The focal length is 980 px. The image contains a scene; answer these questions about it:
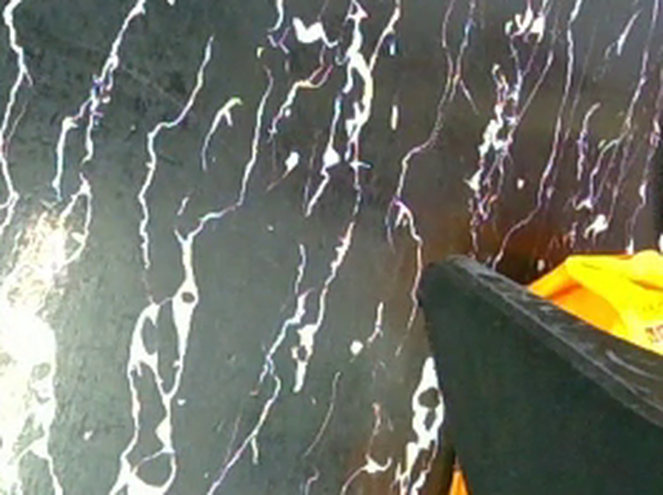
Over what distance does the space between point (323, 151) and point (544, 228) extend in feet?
0.553

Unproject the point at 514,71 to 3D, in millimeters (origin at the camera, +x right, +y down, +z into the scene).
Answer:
(82, -81, 461)

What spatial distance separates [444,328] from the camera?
0.492 ft

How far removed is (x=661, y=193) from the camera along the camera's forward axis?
592mm

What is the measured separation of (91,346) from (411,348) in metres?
0.171

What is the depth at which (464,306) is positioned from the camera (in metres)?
0.141

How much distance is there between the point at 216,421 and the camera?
14.24 inches

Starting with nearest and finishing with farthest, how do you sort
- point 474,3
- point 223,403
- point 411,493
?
point 223,403
point 474,3
point 411,493

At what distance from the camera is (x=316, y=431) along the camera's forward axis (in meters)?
0.405

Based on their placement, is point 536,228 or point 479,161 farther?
point 536,228

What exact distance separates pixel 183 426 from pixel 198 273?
0.181 feet

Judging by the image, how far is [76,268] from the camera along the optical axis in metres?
0.302

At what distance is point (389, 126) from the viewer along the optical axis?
0.403 metres

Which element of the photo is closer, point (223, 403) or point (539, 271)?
point (223, 403)

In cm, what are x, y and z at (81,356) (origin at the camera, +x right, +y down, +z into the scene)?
(-8.0, 3.5, 31.1)

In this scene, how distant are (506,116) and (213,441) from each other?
20.5cm

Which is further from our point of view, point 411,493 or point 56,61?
point 411,493

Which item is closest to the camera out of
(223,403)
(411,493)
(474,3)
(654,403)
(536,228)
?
(654,403)

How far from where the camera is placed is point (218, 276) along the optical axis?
34.9cm

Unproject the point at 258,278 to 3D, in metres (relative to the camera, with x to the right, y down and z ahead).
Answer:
(-0.027, 0.011, 0.364)

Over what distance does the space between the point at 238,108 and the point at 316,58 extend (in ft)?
0.138

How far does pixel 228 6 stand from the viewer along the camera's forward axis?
327 mm

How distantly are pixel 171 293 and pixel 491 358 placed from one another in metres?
0.215
